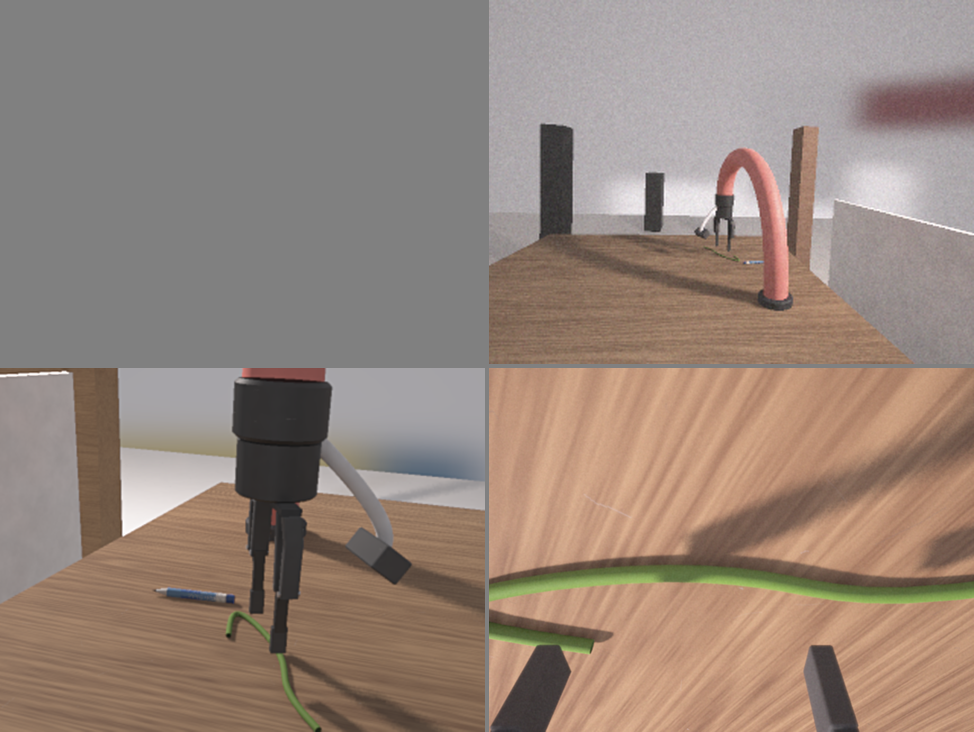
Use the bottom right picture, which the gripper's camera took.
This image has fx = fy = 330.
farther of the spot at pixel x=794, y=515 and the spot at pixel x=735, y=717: The spot at pixel x=735, y=717.
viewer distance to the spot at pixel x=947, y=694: 15.7 centimeters.
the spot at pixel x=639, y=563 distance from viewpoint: 10.7 centimeters.
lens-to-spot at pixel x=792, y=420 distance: 8.1 centimeters.
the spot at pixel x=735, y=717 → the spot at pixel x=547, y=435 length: 15.1 centimeters.
